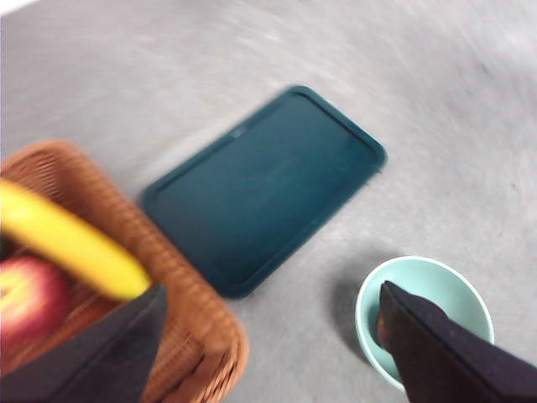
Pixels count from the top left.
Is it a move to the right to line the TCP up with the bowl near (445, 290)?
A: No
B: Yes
B
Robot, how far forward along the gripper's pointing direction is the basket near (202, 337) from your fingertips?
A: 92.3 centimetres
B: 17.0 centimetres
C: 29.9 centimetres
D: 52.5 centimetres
B
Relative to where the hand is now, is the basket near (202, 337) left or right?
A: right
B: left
B
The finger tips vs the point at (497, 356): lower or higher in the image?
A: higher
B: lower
A
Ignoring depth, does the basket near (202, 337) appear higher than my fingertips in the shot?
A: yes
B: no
B
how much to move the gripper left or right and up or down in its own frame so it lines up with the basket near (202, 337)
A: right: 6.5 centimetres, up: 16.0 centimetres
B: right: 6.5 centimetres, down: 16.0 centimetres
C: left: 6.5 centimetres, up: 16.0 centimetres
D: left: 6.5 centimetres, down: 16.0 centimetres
D
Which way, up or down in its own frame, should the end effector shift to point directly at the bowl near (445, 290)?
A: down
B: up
A
